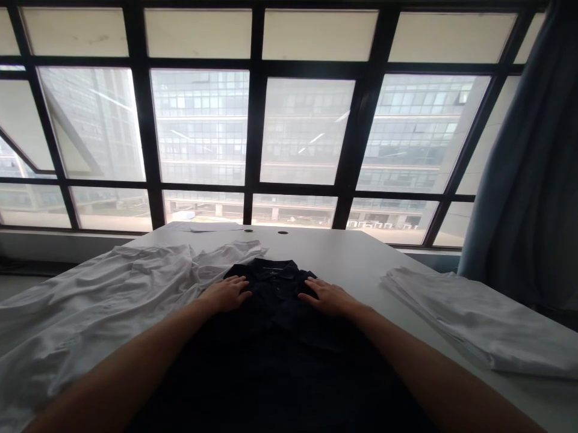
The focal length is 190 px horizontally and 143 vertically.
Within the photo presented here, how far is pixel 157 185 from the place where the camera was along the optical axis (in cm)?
148.1

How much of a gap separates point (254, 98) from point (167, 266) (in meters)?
1.605

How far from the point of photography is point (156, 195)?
1.550 metres

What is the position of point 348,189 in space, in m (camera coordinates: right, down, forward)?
(0.483, -0.300, 1.742)

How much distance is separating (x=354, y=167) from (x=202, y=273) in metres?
1.619

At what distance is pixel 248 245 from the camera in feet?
2.614

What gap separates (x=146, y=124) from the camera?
1294 mm

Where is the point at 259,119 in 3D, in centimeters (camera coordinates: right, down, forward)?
(-22.6, -97.3, 144.0)

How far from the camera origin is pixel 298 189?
163.0 cm

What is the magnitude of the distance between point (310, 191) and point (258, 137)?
0.700m

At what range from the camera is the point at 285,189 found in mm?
1594

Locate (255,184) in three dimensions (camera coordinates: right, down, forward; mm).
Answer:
(-273, -343, 1515)

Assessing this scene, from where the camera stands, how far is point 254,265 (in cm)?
60.6

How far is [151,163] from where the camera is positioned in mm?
1397

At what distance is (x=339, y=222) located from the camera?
6.147 ft

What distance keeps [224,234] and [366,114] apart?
5.180ft

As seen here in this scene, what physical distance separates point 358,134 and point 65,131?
254.5 cm
